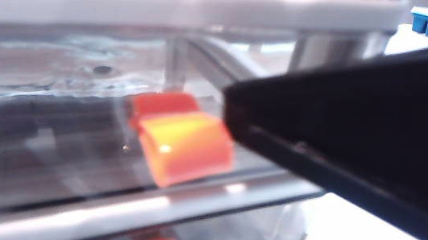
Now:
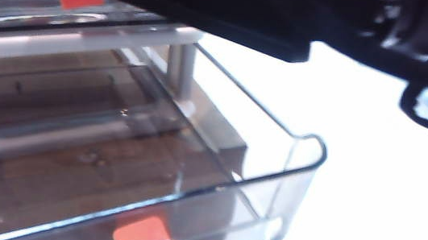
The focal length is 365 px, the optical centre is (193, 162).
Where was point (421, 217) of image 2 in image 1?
out of view
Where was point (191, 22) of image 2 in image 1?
moved
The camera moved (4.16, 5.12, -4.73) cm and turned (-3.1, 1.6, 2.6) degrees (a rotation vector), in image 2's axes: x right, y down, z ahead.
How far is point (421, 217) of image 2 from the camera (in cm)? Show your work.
Same point in image 1: out of view, so can't triangulate
Depth ≈ 31.9 cm
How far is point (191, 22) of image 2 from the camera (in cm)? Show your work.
Same point in image 1: it moved, so can't triangulate
Depth ≈ 13.4 cm
